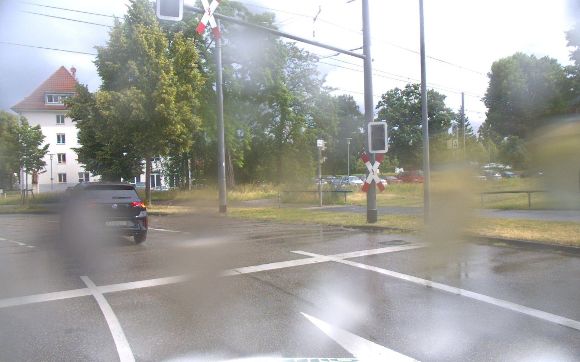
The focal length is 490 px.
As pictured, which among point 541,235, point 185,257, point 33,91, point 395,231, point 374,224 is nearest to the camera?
point 185,257

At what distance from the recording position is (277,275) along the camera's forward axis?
7861 millimetres

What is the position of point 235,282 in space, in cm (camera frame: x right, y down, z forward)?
(-89, 150, 735)

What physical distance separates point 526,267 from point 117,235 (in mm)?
8603

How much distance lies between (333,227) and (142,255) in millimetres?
6952

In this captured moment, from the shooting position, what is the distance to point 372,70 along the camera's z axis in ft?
52.6

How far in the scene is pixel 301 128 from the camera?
1921 inches

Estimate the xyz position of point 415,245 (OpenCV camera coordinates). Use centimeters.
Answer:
(269, 143, 1089)

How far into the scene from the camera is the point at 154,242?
11917mm

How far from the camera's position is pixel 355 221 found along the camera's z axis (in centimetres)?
1690

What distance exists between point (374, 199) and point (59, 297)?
24.6 metres

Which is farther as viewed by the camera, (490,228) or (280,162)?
(280,162)

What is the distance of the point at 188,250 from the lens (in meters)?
11.6

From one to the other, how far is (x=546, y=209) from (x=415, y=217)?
5.39 metres

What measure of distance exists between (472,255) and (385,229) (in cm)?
510

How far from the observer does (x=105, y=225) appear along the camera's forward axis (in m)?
10.9

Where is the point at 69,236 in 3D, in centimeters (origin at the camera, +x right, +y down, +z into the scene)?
(-501, 124, 1086)

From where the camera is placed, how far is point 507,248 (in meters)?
11.1

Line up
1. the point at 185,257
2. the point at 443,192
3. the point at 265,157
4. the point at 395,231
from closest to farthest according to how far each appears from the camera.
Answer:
the point at 185,257 → the point at 395,231 → the point at 443,192 → the point at 265,157

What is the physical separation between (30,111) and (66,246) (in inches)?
2642

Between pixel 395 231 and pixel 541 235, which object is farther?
pixel 395 231

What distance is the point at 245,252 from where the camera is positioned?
10.4m

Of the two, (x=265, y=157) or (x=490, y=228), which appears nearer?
(x=490, y=228)
